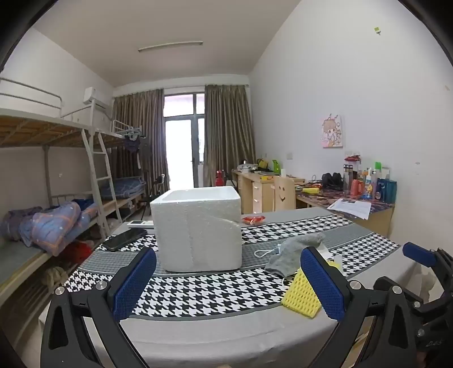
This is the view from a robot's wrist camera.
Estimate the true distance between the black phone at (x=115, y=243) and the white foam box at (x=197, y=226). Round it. 32 cm
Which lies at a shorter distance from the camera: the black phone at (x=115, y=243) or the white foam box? the white foam box
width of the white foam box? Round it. 17 cm
